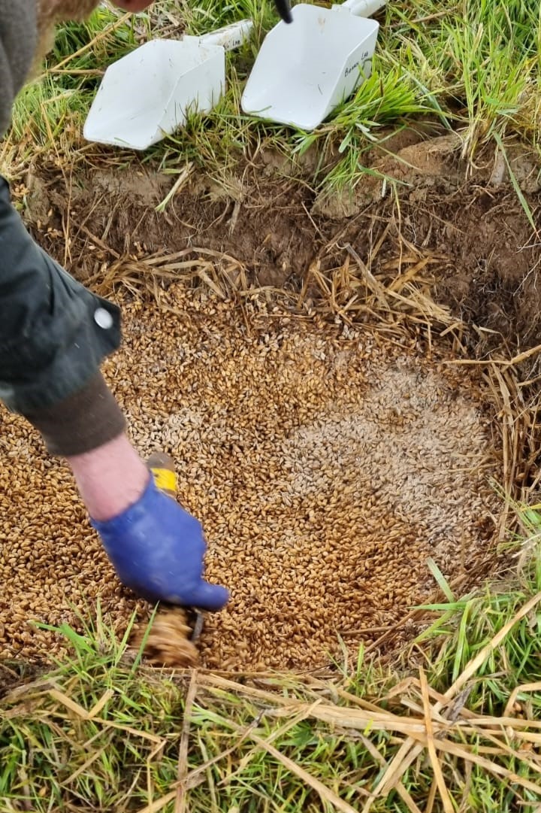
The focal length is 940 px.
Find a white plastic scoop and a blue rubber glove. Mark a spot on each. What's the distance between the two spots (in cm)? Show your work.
White plastic scoop: pixel (161, 88), depth ≈ 130.1 cm
Blue rubber glove: pixel (161, 552), depth ≈ 95.6 cm
Difference across the image ≈ 58.8 cm
Depth difference = 130.1 − 95.6 = 34.5 cm
Total distance = √(difference across the image² + depth difference²) = √(58.8² + 34.5²) = 68.2 cm
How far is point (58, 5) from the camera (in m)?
0.819
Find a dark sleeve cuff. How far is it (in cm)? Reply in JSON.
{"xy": [80, 420], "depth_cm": 90.1}
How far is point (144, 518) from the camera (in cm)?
94.4
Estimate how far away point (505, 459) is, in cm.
118.9
